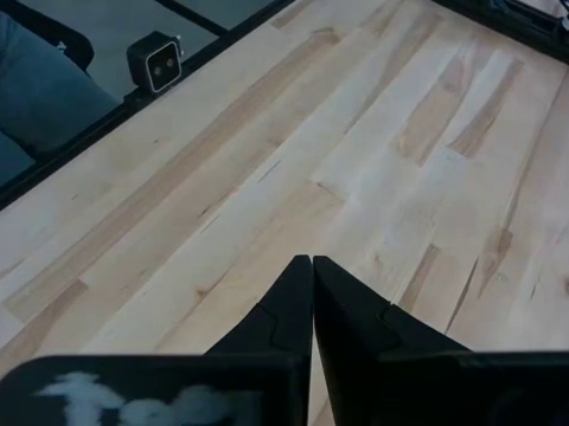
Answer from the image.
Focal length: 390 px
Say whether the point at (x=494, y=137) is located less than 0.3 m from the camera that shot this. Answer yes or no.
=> No
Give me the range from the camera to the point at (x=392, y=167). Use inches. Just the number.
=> 16.0
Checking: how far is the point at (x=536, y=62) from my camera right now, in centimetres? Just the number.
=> 55.3
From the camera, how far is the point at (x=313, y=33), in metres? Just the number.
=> 0.516
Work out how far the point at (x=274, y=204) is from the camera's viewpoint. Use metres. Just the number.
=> 0.362
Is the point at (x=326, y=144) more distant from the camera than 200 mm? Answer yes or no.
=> Yes
